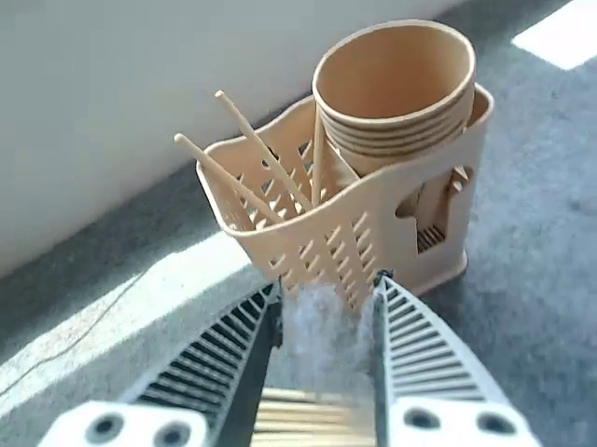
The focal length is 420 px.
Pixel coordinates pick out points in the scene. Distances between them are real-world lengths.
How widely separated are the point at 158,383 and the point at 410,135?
14.7 centimetres

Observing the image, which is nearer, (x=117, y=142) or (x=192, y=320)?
(x=192, y=320)

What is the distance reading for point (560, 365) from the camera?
26.8cm

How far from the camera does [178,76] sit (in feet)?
1.39

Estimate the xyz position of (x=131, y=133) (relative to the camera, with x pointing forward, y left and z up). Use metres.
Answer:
(0.436, 0.171, 0.092)

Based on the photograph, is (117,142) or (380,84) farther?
(117,142)

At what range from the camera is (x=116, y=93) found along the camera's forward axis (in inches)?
15.81

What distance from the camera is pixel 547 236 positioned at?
323mm

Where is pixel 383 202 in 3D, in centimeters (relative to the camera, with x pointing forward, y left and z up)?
(21.5, -4.4, 1.0)

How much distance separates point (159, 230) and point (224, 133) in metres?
0.14

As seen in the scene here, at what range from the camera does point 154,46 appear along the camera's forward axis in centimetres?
39.2

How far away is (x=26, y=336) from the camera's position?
40.0cm

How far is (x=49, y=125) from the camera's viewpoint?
0.39m

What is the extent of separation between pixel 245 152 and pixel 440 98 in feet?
0.37

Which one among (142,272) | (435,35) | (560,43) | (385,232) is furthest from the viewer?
(560,43)

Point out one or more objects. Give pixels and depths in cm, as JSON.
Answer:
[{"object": "basket", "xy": [317, 244], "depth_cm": 21.9}]

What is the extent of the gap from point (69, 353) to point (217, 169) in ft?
0.84

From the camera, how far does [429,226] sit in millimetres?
273
